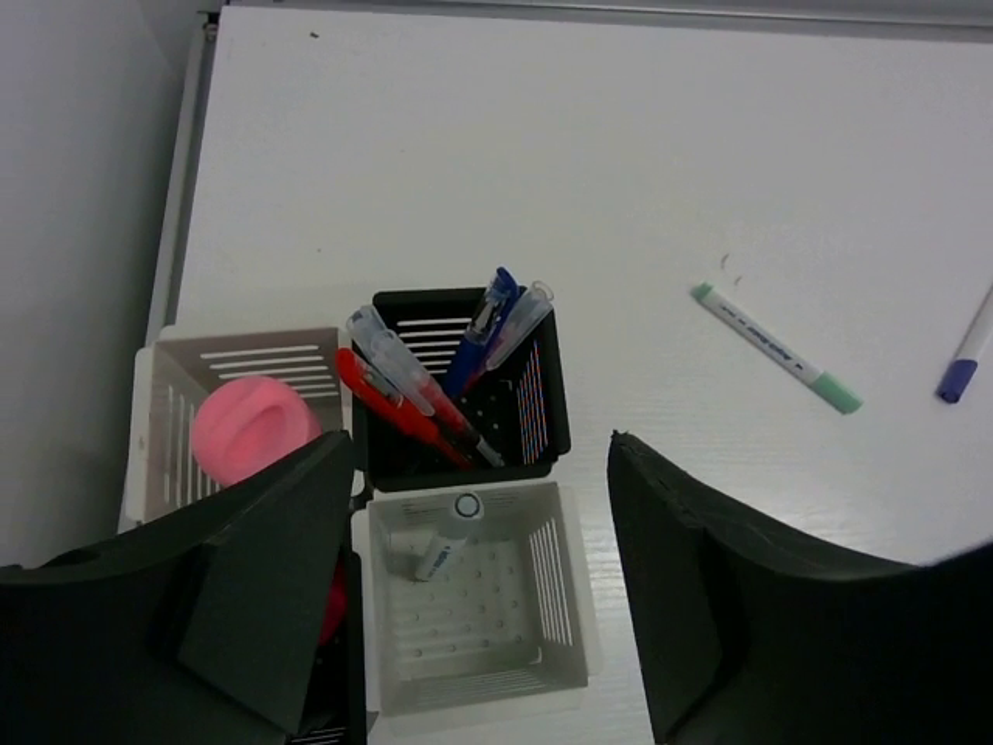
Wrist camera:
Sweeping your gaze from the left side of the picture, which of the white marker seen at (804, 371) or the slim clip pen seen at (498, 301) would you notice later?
The white marker.

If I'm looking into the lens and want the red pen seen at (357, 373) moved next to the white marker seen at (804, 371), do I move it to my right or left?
Left.

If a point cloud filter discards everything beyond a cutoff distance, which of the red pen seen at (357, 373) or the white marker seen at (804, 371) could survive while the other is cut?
The red pen.

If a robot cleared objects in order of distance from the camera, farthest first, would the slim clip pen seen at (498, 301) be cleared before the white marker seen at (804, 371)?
No.

